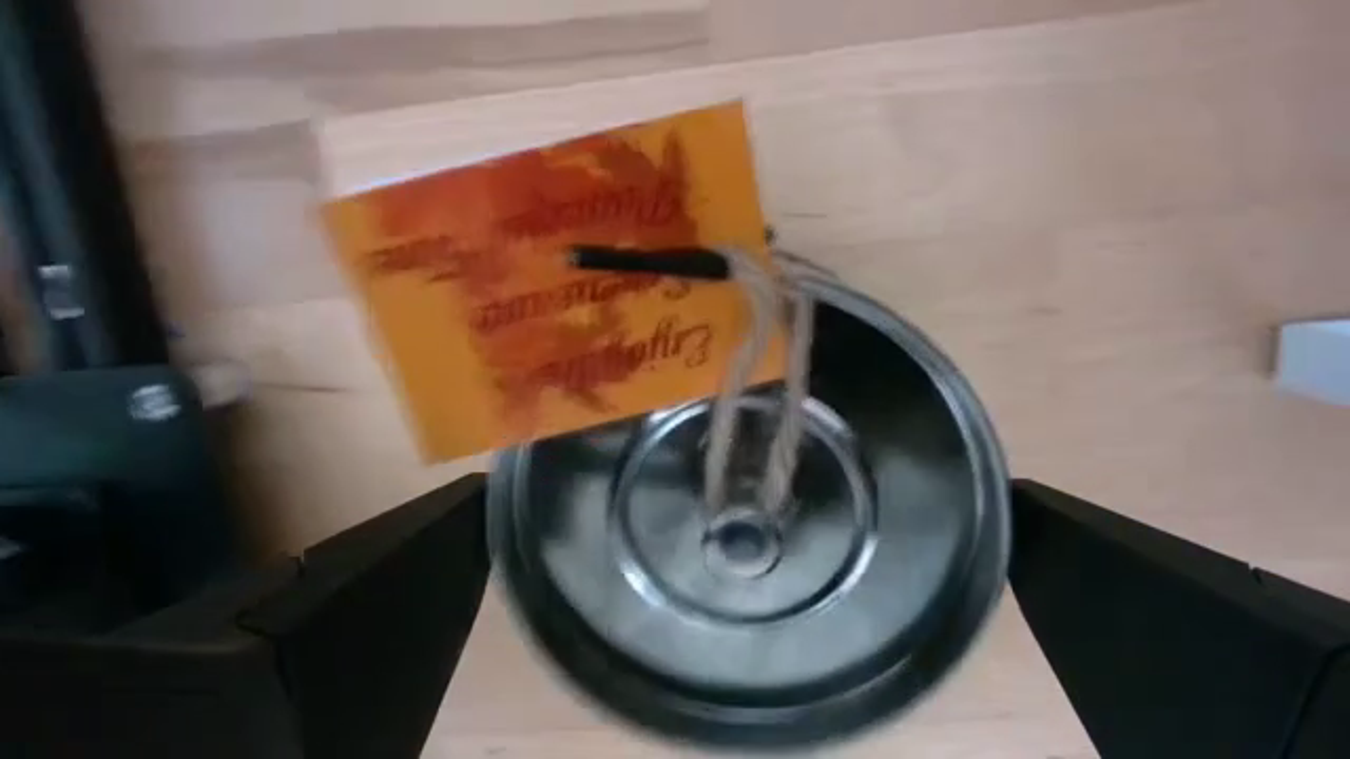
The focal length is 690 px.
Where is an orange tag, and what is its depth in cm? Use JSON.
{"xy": [549, 264], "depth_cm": 8.5}
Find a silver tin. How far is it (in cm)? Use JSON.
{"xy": [739, 530], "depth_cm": 9.6}
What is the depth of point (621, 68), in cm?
17.3
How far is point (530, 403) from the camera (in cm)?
9.1
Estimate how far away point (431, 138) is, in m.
0.18
